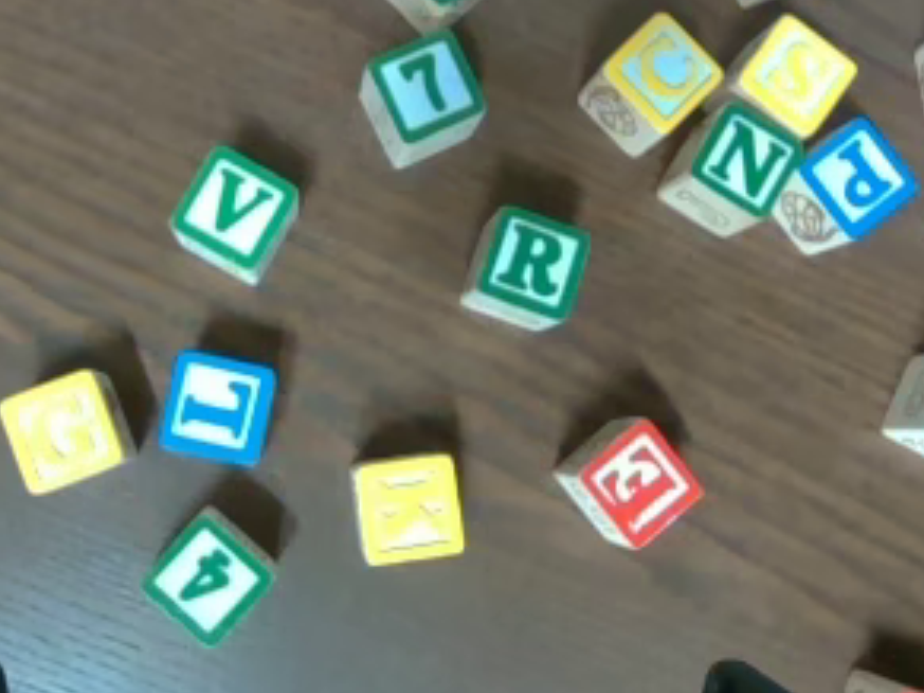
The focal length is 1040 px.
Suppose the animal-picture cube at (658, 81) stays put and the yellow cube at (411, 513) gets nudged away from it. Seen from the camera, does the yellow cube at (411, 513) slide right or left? Left.
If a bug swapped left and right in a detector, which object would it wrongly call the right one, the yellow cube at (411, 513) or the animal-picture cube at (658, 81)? The yellow cube.
